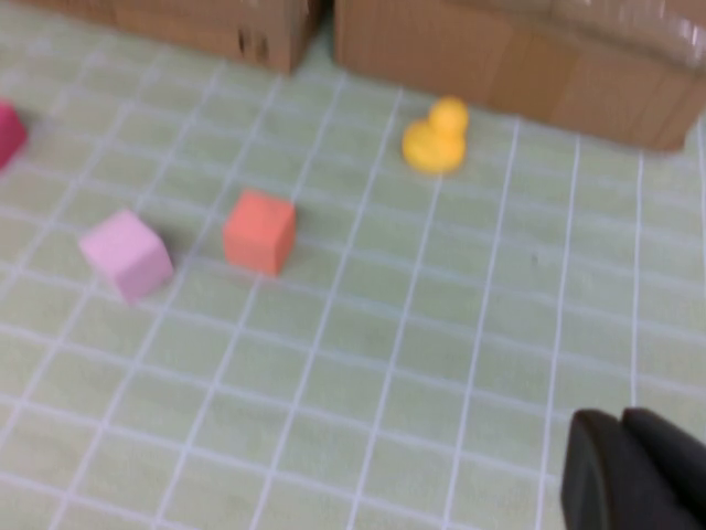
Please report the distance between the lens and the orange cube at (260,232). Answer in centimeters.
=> 40.7 cm
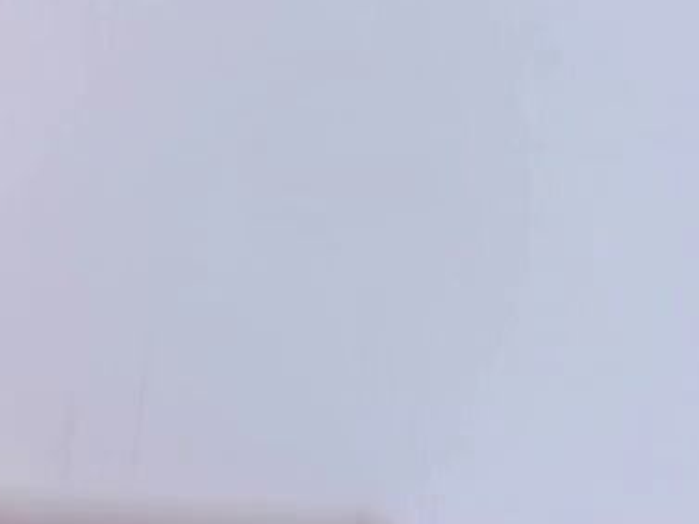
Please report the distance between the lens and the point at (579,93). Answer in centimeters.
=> 65.4 cm
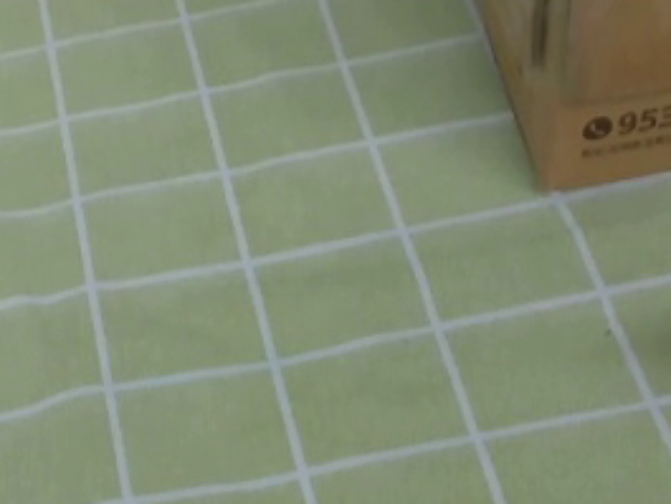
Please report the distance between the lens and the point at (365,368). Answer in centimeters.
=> 44.5 cm
